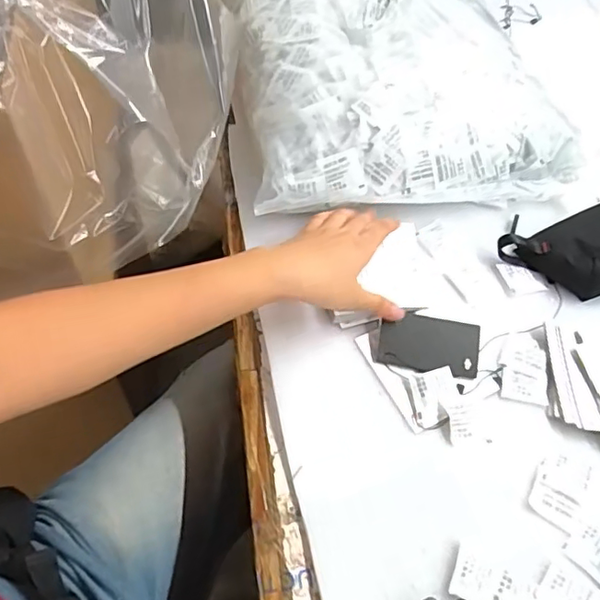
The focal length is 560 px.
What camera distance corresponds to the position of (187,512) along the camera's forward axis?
0.506 m

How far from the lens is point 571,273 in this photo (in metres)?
0.554

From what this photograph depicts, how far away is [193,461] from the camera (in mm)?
529

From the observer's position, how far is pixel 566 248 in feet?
1.817

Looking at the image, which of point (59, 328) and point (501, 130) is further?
point (501, 130)

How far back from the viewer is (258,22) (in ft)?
2.149

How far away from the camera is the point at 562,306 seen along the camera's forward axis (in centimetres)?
55.6

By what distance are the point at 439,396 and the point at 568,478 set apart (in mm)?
118

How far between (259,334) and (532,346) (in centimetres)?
25.4

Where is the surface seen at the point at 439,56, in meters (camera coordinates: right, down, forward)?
(0.152, -0.266, 0.615)

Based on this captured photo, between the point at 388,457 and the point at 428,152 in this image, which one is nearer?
the point at 388,457

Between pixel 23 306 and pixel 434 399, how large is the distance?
0.326 m

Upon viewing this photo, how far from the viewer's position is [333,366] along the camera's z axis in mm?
500

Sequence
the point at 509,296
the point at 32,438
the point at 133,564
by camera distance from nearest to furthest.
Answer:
the point at 133,564
the point at 509,296
the point at 32,438

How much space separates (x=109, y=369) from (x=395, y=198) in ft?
1.103

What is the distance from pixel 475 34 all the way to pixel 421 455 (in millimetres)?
484

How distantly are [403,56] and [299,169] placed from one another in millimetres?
181

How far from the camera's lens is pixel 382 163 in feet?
1.854

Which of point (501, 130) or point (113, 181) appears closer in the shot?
point (113, 181)

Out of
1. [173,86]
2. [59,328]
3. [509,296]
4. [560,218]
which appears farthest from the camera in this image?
[173,86]

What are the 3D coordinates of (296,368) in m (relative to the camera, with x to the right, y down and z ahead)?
(-0.003, 0.060, 0.497)

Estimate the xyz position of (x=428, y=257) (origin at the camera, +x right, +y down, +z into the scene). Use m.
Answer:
(0.131, -0.044, 0.573)

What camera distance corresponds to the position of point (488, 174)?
0.593m
